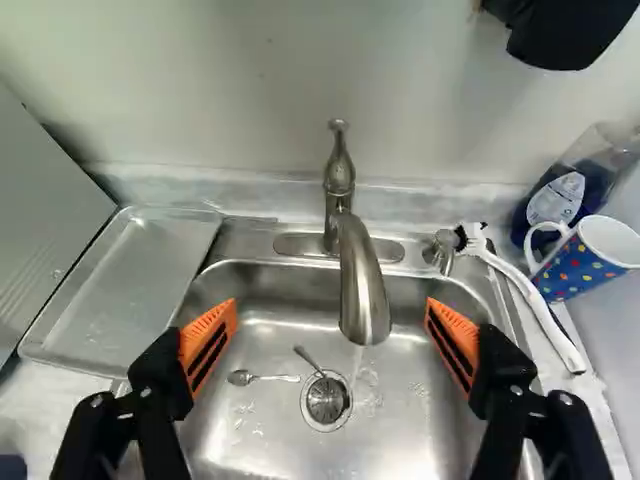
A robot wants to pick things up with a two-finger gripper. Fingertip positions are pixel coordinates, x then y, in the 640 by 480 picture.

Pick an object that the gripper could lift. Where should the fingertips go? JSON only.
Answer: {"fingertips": [[429, 261], [458, 261]]}

